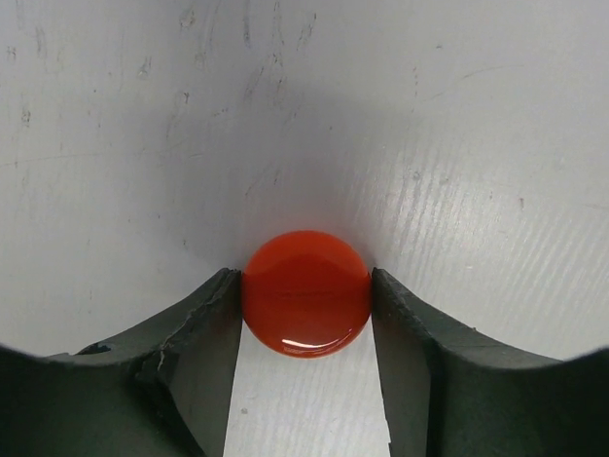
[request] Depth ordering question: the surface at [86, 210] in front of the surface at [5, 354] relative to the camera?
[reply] no
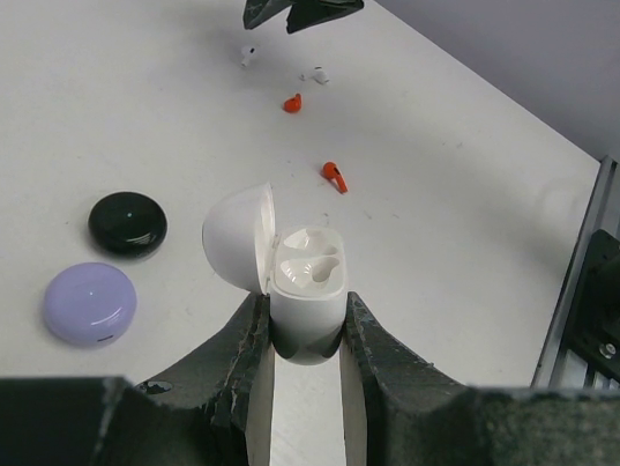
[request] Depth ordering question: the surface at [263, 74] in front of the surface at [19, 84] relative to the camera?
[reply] no
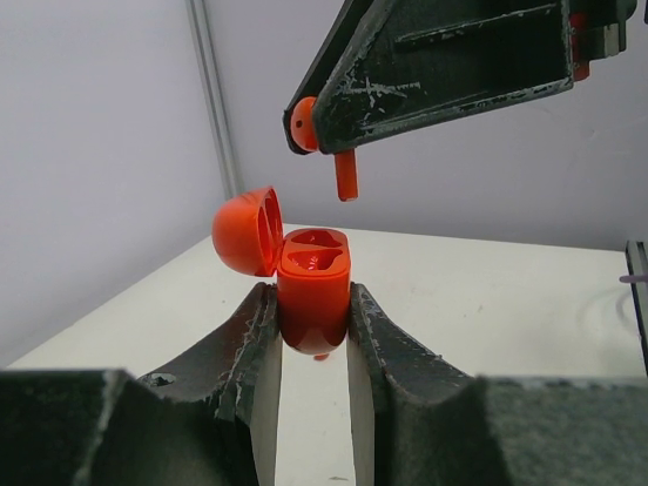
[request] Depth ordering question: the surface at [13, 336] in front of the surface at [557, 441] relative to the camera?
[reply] no
